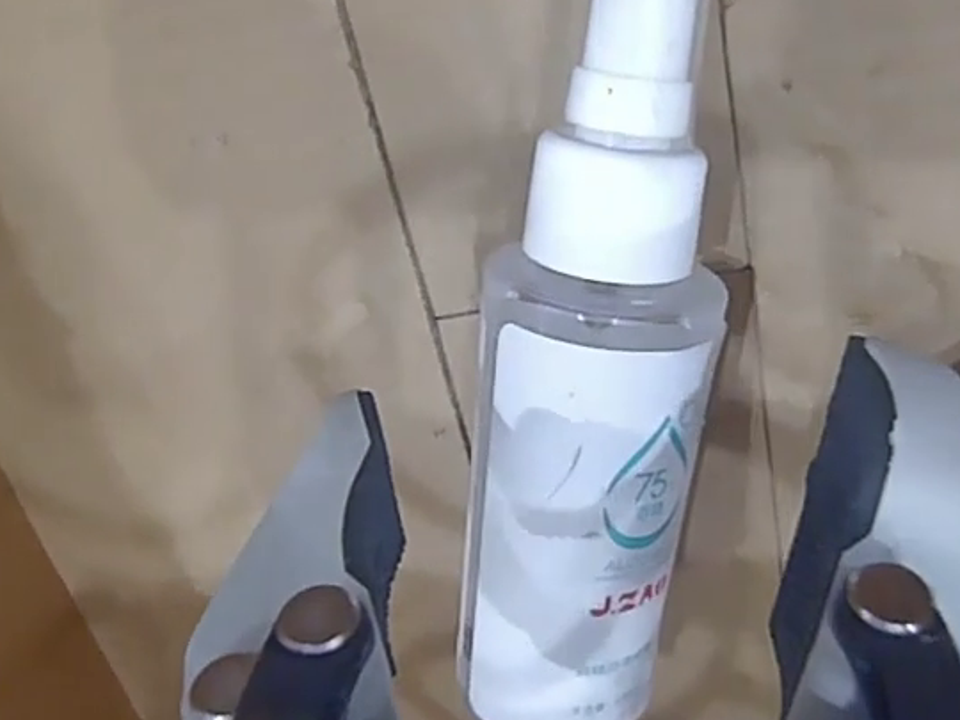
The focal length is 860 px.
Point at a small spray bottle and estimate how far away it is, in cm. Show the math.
Pixel: (607, 322)
Endpoints: (482, 348), (713, 362)
Size in the image = √((713 − 482)² + (362 − 348)²) = 231 px
Actual size ≈ 3.1 cm
Depth = focal length × actual size / size in the image = 860 × 3.1 / 231 = 11.5 cm
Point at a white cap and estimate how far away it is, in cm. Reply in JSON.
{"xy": [614, 210], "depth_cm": 10.6}
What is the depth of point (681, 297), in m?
0.112
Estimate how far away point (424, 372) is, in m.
0.172
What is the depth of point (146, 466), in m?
0.196
